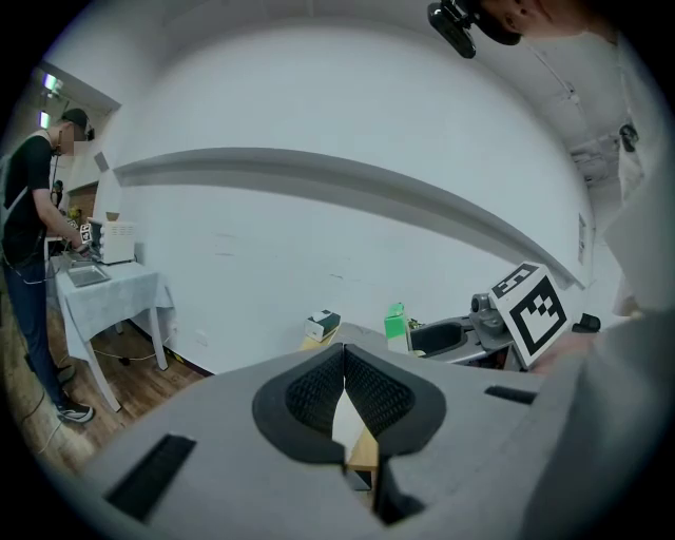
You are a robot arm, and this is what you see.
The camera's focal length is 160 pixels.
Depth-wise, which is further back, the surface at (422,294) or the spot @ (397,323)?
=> The surface at (422,294).
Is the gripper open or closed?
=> Closed, with its tips together
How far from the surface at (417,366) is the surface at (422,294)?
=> 825 mm.
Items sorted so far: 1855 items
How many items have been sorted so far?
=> 1855 items
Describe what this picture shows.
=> A fisheye view from a gripper shows a white-walled room with a person in dark clothes standing at a cloth-covered table on the left, and another person close by on the right near a black-and-white patterned marker.
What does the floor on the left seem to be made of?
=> Wood or wood-look planks
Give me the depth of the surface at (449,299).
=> 782 mm.
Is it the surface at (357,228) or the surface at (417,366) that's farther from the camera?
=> The surface at (357,228).
